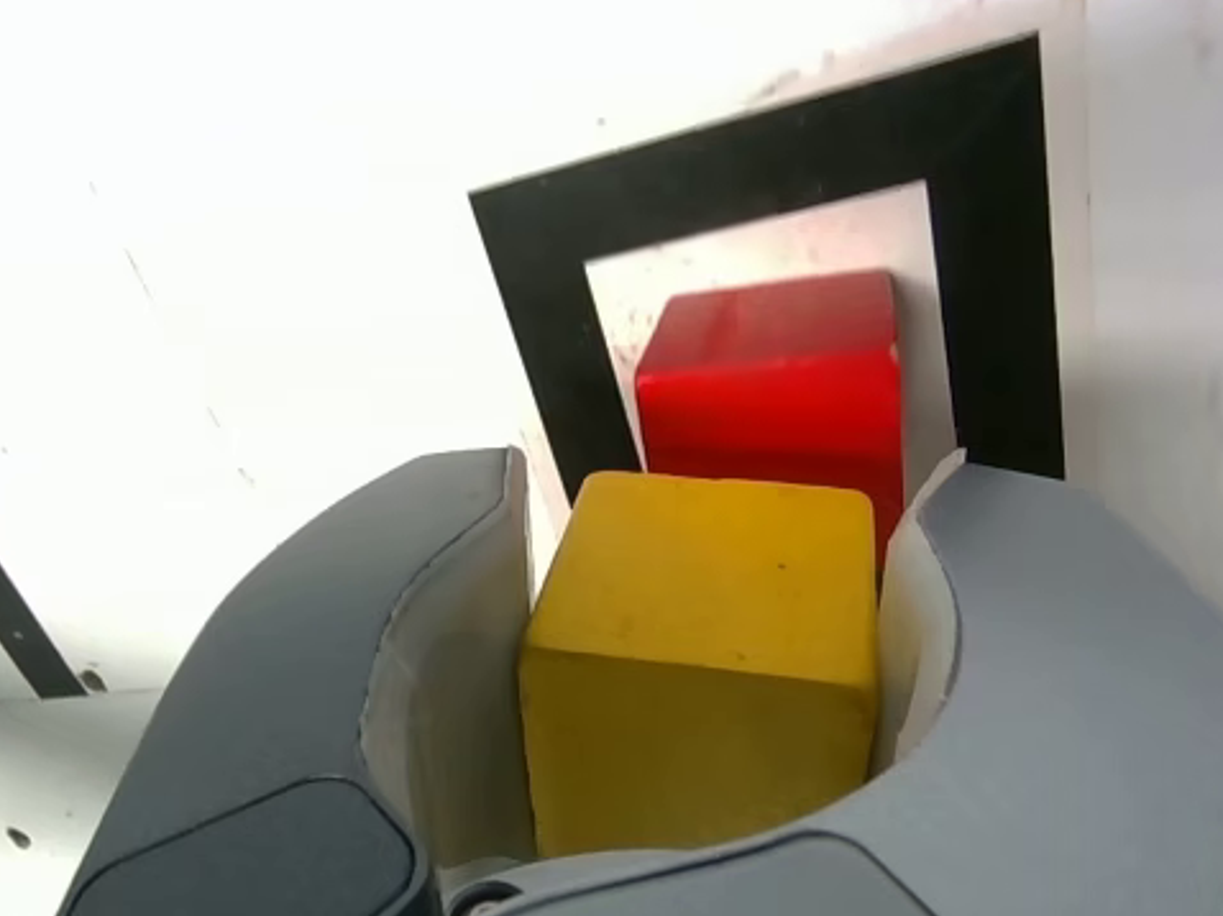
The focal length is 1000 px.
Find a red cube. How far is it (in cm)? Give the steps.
Pixel: (768, 382)
Edges: (641, 422), (900, 416)
Size in the image = √((900 − 641)² + (422 − 416)²) = 259 px
Physical size ≈ 3.8 cm
Depth = focal length × physical size / size in the image = 1000 × 3.8 / 259 = 14.7 cm
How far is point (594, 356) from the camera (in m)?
0.20
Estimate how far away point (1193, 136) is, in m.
0.15
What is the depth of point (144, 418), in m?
0.24
